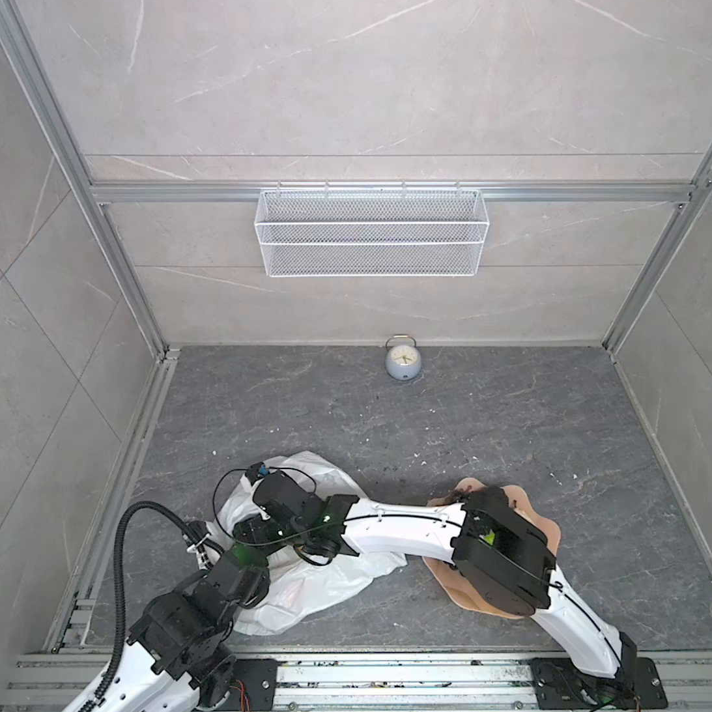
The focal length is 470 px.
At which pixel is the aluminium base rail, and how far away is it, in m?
(283, 703), 0.741 m
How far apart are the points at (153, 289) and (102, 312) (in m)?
0.132
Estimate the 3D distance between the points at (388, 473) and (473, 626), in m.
0.322
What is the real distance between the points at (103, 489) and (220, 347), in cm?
42.9
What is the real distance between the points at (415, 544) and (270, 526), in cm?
28.6
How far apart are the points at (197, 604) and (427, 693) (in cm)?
39.7
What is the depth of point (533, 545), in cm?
56.4
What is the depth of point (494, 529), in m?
0.577
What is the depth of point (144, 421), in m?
1.113
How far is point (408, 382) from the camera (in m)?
1.150
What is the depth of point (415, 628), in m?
0.806
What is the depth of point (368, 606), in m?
0.837
